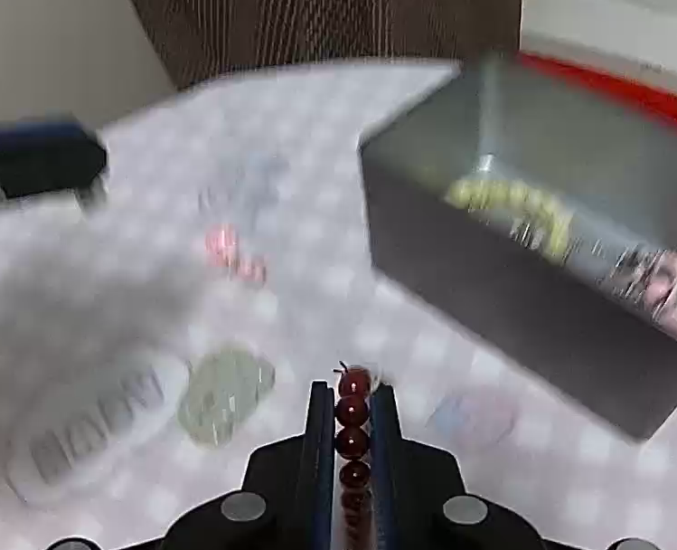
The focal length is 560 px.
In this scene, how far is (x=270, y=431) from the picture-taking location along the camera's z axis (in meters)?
0.208

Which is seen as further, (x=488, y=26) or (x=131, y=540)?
(x=488, y=26)

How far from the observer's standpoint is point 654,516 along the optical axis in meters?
0.163

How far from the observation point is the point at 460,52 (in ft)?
2.678

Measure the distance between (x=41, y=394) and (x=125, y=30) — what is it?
0.808m

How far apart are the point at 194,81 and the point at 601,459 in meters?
0.940

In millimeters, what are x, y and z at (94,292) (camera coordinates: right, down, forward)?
(-123, 9, 264)

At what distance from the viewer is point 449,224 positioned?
0.185 meters

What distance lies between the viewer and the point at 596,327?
0.530 ft

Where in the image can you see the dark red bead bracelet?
[352, 441]

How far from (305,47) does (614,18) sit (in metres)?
0.761

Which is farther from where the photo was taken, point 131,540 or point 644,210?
point 644,210

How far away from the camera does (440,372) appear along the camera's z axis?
8.48 inches

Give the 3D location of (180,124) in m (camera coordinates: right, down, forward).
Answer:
(-0.104, -0.098, 0.347)

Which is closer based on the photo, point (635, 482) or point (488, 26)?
point (635, 482)

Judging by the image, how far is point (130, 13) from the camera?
2.747ft

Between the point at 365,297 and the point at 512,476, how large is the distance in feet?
0.325

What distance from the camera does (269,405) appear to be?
21.4 centimetres
